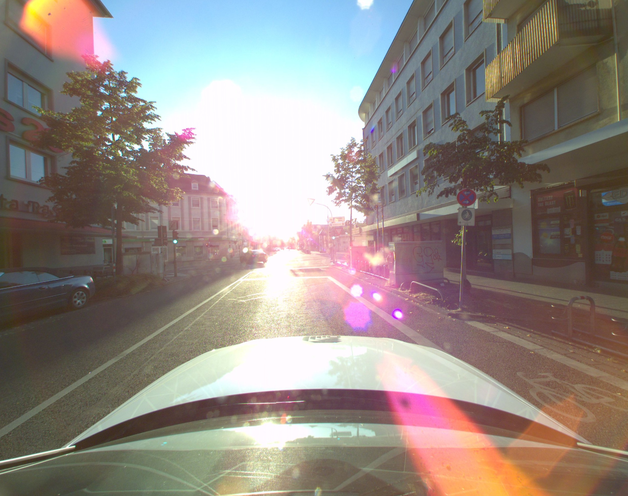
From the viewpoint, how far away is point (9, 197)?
30.7 ft

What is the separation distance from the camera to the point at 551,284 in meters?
7.48

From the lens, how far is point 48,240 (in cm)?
1077

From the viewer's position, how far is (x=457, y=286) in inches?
268

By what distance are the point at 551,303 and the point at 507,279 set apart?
3.74 m

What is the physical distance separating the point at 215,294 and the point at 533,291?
996cm

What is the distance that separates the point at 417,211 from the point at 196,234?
116 ft

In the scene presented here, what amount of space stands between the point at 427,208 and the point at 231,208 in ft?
132

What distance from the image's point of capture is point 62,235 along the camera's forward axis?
9435 millimetres

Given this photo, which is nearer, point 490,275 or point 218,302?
point 218,302

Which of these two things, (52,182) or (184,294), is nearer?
(184,294)

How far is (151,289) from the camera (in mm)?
10456

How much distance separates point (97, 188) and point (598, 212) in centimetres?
1726

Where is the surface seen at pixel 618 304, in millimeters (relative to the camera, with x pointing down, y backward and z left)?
(1260, -5152, -6590)

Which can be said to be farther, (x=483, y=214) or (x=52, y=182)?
(x=483, y=214)

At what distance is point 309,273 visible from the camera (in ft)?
47.6

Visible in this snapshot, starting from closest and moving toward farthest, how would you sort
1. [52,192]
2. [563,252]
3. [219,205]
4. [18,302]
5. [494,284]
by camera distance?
1. [18,302]
2. [494,284]
3. [563,252]
4. [52,192]
5. [219,205]

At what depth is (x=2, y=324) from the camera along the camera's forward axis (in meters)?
5.28

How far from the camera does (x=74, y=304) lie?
6821 mm

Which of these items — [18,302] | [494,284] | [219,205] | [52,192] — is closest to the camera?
[18,302]

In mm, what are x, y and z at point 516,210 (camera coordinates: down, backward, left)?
(-1409, -9175, -7755)

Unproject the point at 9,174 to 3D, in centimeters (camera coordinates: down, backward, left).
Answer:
(-281, -932, 1228)

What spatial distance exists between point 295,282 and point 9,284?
8001mm
